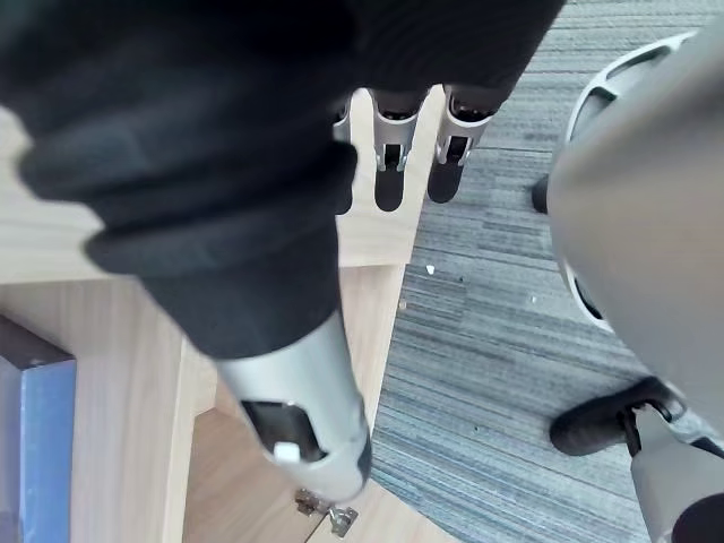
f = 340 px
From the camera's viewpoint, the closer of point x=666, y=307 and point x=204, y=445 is point x=666, y=307.
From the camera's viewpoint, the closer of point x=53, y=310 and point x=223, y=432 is point x=53, y=310.
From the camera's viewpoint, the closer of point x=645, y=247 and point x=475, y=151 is point x=645, y=247.
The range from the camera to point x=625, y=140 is 16.7 centimeters.
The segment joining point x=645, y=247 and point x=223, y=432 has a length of 73.4 centimeters.
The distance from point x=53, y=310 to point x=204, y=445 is 44.4 centimeters.
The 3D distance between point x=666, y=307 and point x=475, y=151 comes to 48.3 centimeters.
